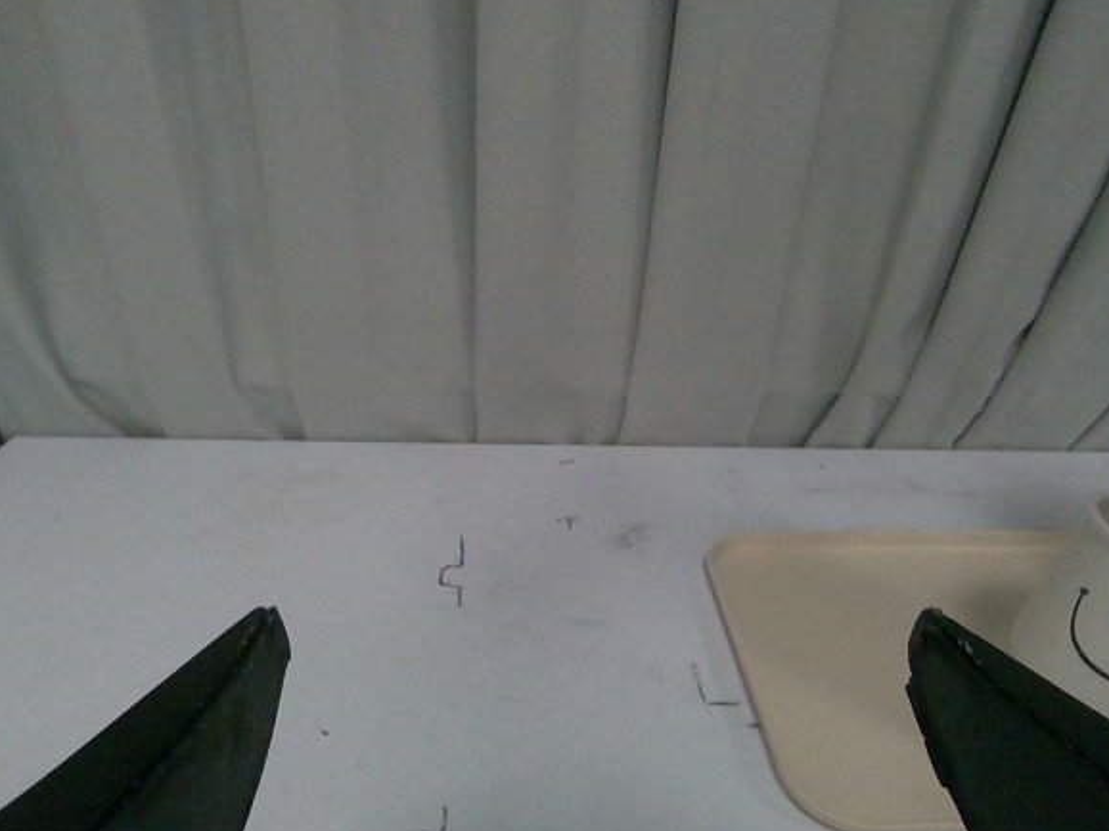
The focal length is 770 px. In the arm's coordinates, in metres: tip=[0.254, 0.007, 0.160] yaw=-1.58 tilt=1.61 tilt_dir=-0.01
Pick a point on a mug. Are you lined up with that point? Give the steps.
Mug: pixel (1069, 632)
Where the gripper would land if lowered vertically: below the image
Offset right in the image: about 0.266 m
Offset up in the image: about 0.202 m
Image right, in the arm's axes = (cos(yaw), sin(yaw)) = (cos(-1.58), sin(-1.58)) = (-0.009, -1.000)
Image up, in the arm's axes = (-sin(yaw), cos(yaw)) = (1.000, -0.009)
Move = offset right * image right + offset up * image up = 0.266 * (-0.009, -1.000) + 0.202 * (1.000, -0.009) = (0.200, -0.268) m
Target = tip + move = (0.254, 0.007) + (0.200, -0.268) = (0.454, -0.261) m
Length of the move = sqrt(0.200^2 + (-0.268)^2) = 0.334 m
Lined up (within 0.02 m)? 0.334 >= 0.02, so no
